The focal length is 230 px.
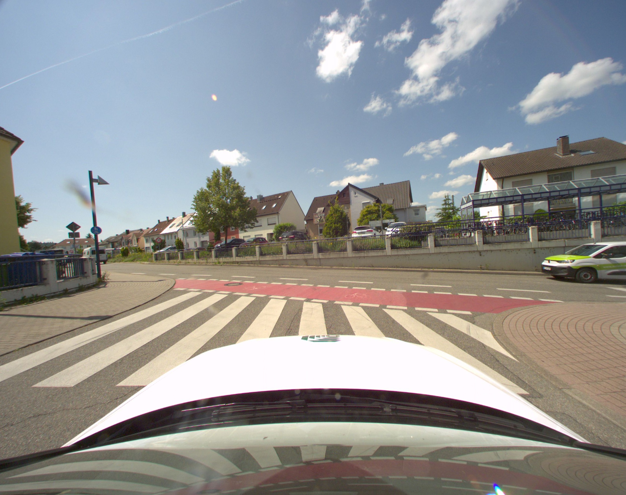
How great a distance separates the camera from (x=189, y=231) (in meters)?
60.8

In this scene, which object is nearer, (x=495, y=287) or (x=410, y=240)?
(x=495, y=287)

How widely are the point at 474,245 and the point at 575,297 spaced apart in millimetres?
6709

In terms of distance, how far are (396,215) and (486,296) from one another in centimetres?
2804

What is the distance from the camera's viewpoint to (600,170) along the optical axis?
81.7 feet

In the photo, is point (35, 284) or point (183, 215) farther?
point (183, 215)

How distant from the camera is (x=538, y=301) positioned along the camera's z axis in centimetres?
653

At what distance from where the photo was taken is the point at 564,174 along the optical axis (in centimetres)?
2621

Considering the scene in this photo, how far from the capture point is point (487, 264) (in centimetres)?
1354

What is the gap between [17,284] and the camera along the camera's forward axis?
7167 millimetres

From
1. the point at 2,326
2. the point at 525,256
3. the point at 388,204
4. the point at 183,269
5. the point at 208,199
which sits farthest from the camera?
the point at 388,204

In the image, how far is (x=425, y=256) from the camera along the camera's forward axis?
576 inches

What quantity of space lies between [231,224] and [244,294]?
18120 millimetres

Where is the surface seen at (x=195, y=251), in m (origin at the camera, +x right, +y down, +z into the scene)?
(-11.62, 0.56, 22.42)

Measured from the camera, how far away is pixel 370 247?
1585 cm

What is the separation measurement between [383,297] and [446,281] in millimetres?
4994

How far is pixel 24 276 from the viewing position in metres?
7.54

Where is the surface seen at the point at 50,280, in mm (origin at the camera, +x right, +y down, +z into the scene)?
(-9146, 1147, 8020)

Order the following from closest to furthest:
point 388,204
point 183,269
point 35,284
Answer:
1. point 35,284
2. point 183,269
3. point 388,204

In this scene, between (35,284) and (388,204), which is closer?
(35,284)

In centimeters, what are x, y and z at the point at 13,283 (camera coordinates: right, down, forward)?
(-994, 122, 767)

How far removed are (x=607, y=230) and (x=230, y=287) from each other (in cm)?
1867

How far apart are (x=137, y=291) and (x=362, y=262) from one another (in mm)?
12177
